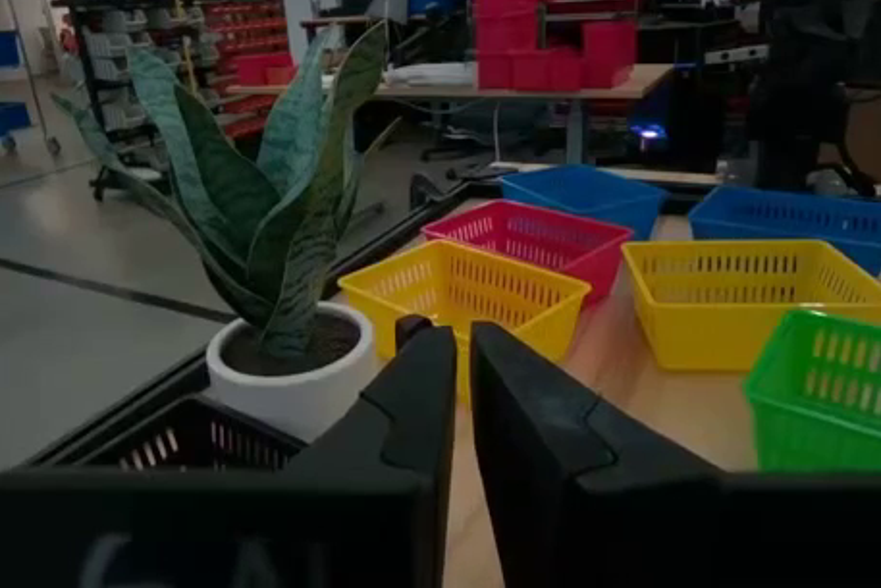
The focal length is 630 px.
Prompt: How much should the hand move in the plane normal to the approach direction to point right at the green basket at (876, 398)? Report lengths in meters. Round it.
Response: right 0.27 m, down 0.16 m

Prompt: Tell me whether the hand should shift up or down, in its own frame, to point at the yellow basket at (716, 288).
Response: down

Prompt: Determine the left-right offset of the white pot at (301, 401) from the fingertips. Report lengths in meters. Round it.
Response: left 0.07 m

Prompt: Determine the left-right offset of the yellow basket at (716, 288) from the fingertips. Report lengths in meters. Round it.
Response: right 0.23 m

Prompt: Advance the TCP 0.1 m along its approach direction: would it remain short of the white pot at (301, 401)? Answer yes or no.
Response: yes

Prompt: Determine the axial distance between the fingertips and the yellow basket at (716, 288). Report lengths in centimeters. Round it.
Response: 36 cm

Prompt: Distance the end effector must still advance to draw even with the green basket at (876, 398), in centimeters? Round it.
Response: 22 cm

